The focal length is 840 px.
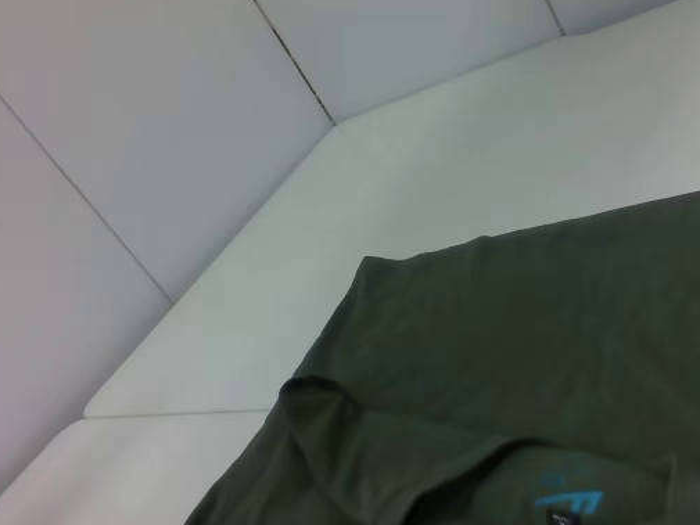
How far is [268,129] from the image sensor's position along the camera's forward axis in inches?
47.37

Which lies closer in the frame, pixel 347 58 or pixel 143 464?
pixel 143 464

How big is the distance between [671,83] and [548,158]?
0.122 metres

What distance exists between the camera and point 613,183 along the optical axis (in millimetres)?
660

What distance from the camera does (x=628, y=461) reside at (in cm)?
42.1

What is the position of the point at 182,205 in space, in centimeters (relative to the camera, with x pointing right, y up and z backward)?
(-21.8, 7.4, -110.0)

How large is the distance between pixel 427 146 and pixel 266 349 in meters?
0.333

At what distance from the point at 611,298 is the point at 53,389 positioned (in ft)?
2.184

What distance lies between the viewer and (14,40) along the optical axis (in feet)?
3.196

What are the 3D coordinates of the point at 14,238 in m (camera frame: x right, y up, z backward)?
(-0.372, 0.026, -0.949)

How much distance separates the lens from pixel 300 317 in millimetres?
804

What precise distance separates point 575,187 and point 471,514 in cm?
32.9

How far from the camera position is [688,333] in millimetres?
470

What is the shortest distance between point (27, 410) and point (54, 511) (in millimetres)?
192

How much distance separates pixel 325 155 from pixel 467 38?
257 millimetres

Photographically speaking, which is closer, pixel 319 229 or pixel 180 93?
pixel 319 229

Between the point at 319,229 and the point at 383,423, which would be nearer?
the point at 383,423

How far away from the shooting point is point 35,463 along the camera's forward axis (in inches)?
35.35

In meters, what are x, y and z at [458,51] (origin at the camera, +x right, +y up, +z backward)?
(0.140, 0.272, -1.088)

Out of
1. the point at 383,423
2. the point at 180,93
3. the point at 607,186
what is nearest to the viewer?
the point at 383,423

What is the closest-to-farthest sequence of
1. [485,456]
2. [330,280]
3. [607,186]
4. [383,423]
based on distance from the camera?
[485,456] < [383,423] < [607,186] < [330,280]

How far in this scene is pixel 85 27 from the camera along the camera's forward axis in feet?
3.384

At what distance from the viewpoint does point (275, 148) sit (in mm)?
1208
